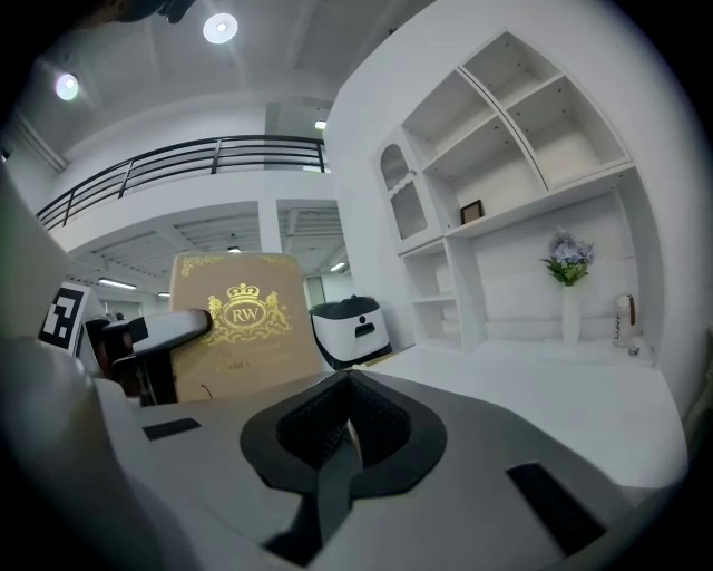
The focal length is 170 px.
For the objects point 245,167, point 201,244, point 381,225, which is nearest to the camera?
point 381,225

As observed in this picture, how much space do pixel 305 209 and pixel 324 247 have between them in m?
2.050

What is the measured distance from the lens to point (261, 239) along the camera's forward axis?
162.7 cm

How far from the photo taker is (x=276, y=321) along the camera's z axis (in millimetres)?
179

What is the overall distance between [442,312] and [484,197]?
66.7 centimetres

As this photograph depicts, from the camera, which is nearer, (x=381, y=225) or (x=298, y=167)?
(x=381, y=225)

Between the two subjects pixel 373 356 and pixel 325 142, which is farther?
pixel 325 142

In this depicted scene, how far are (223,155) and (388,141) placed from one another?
2352 millimetres

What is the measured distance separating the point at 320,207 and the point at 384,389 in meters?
2.375

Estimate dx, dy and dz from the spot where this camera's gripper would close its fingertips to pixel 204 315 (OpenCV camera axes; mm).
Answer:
(-143, -24, 28)

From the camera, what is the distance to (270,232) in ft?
5.493

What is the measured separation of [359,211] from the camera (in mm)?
1631

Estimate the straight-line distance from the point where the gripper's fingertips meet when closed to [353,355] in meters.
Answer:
1.065

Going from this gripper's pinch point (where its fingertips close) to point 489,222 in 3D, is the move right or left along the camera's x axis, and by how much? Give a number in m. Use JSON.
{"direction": "right", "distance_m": 0.496}

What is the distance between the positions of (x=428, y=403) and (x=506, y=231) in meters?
0.853

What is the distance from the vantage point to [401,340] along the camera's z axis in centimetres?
136.5

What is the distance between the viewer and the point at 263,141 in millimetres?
1831

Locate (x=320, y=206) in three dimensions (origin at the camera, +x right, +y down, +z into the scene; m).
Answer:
(-0.455, -1.056, 2.108)

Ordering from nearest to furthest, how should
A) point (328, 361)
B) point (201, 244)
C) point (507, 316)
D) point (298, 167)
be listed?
point (507, 316), point (328, 361), point (298, 167), point (201, 244)

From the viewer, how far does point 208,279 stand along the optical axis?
0.501 ft

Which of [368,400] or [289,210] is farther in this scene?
[289,210]

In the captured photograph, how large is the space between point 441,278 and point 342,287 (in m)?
4.880

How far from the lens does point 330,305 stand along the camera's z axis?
1.219 m

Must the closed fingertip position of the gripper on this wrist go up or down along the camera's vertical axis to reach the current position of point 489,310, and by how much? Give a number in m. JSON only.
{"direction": "down", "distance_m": 0.068}

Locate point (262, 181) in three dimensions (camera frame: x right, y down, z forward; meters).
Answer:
(-1.094, -1.245, 1.669)

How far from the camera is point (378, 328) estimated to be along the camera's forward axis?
4.018 feet

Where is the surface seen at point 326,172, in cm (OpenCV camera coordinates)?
(-41.0, -170.3, 223.0)
